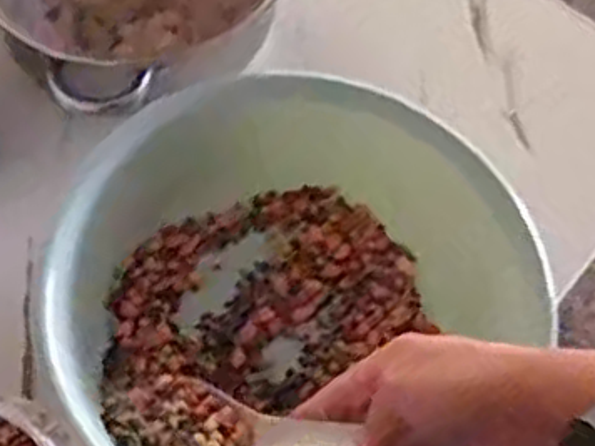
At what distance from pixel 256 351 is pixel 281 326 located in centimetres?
2.5

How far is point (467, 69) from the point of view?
2.629ft

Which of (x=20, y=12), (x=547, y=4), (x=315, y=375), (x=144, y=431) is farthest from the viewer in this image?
(x=547, y=4)

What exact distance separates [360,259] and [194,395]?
0.17m

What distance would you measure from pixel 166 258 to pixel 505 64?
0.31 meters

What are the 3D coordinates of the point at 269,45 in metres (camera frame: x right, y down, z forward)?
(-0.023, -0.139, 0.801)

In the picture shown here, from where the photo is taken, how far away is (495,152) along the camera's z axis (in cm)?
77.9

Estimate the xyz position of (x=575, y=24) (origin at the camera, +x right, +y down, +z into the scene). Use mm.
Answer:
(211, -153, 821)

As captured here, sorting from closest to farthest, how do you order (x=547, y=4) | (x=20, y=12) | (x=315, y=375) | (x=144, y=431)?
1. (x=144, y=431)
2. (x=315, y=375)
3. (x=20, y=12)
4. (x=547, y=4)

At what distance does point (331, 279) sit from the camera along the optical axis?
0.70 metres

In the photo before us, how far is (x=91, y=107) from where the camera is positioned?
0.65 metres

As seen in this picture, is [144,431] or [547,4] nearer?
[144,431]

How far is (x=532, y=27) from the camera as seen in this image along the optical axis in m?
0.82

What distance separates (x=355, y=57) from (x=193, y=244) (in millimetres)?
209

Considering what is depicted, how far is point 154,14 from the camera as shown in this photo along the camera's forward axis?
0.75 metres

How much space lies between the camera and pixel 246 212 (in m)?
0.72

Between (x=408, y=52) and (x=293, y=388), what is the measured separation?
0.943 feet

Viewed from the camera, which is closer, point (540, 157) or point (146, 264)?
point (146, 264)

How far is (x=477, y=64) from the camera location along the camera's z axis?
31.75 inches

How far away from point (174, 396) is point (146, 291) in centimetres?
10.9

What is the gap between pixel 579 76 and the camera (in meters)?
0.81

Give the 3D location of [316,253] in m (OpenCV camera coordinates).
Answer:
(0.012, 0.021, 0.707)

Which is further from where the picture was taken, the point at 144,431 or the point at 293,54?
the point at 293,54
